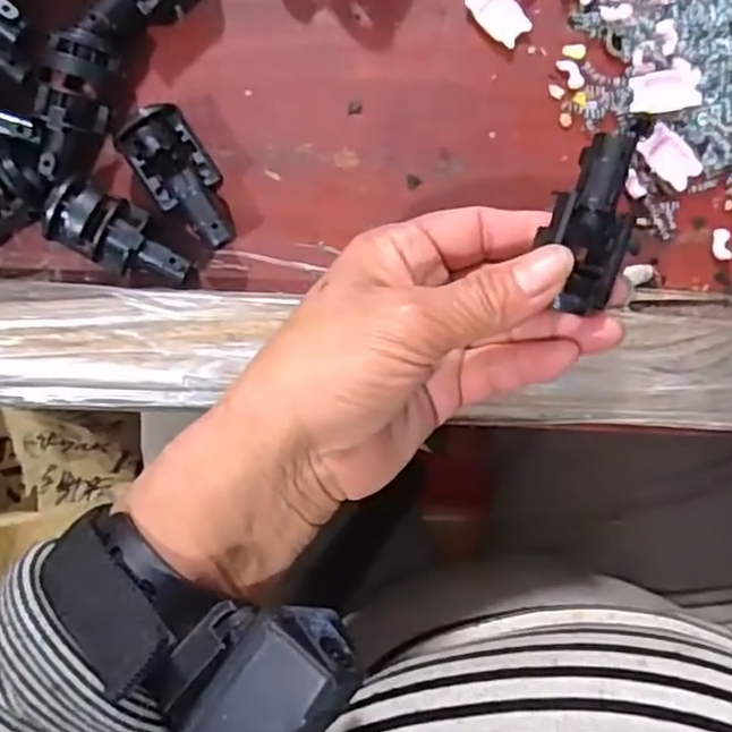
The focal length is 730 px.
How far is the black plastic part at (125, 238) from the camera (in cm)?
26.7
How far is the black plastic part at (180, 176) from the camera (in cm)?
26.9
